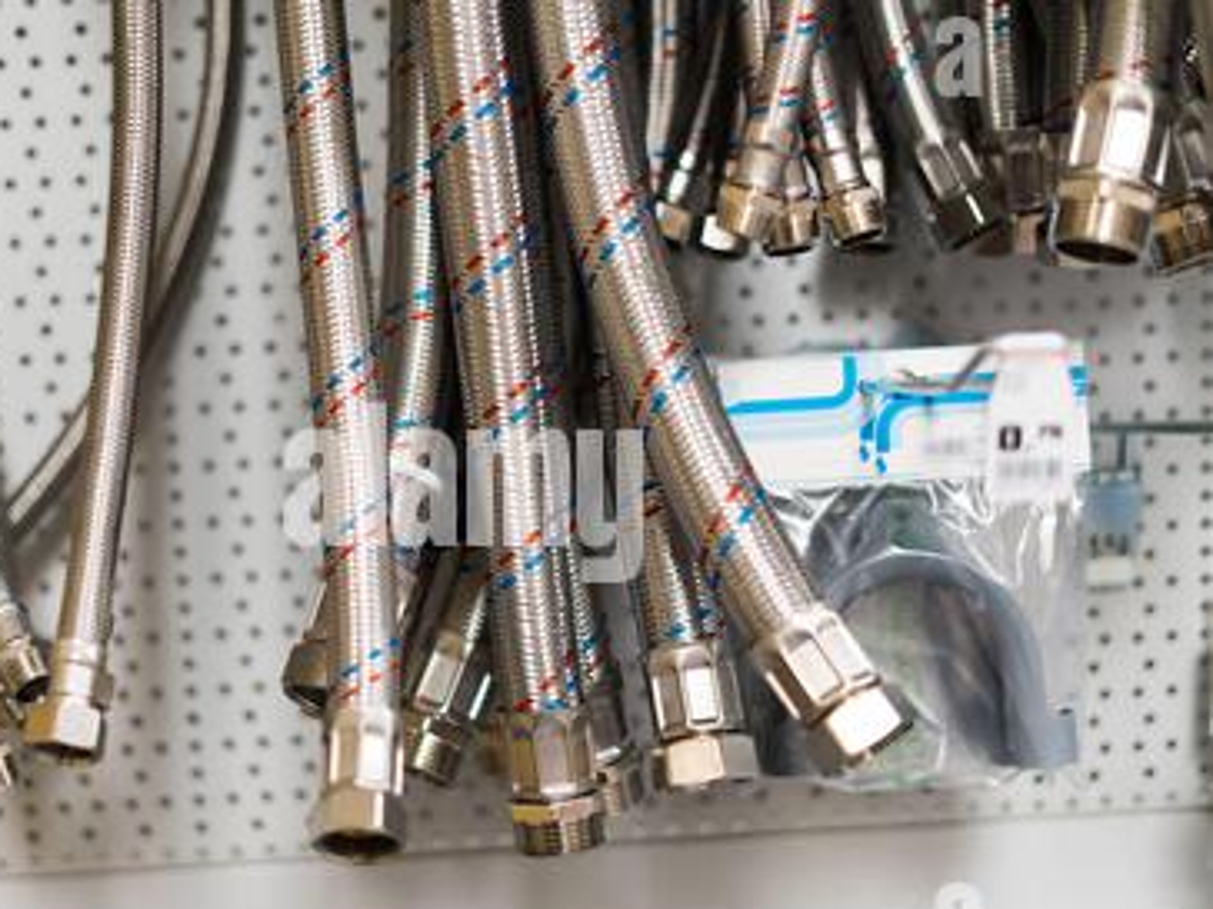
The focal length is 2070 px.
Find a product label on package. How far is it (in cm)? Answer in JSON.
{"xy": [918, 417], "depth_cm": 76.2}
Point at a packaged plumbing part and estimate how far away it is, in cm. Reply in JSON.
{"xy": [938, 544], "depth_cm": 76.6}
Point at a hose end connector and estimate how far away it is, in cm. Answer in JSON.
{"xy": [1114, 171], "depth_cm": 64.2}
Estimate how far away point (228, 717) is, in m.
0.85
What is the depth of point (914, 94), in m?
0.74
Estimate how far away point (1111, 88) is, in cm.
64.7
